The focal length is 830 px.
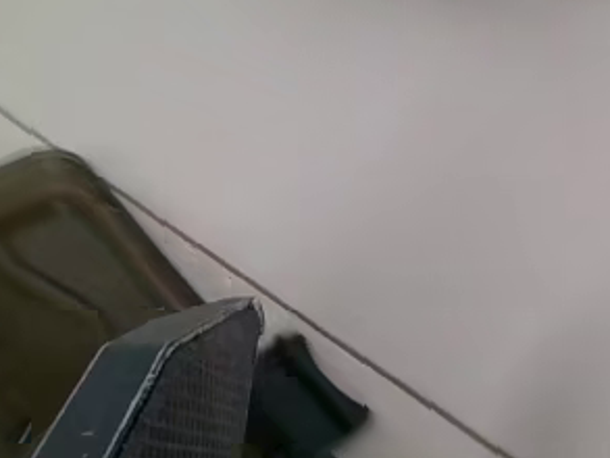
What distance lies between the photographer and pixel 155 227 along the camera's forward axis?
238 mm

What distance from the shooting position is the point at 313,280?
0.229 m

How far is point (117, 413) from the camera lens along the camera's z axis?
7.1 centimetres

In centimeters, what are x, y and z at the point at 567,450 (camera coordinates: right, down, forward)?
(6.6, 5.6, 19.7)

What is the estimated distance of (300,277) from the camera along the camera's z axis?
22.9cm

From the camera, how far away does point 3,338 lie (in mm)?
212

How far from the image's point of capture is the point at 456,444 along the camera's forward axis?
19.7cm

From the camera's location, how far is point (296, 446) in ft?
0.626

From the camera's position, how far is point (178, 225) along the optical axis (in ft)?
0.785

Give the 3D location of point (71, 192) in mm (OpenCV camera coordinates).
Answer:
(-63, -10, 240)

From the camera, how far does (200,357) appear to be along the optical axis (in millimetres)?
85
